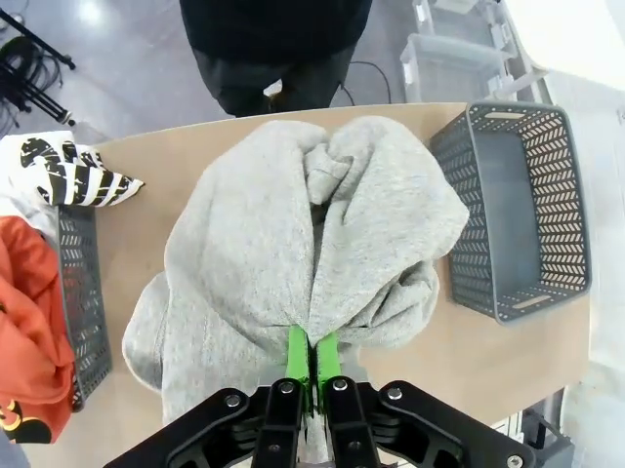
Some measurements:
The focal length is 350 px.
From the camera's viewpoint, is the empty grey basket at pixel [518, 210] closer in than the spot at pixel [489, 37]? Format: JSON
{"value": true}
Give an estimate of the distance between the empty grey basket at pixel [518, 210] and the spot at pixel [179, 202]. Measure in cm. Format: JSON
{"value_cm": 55.6}
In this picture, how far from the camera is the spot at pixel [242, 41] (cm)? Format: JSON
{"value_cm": 51.4}
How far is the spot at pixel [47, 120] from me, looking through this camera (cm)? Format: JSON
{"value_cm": 121.8}
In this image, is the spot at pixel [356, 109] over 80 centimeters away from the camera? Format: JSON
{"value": false}
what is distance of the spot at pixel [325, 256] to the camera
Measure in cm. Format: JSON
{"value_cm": 14.6}
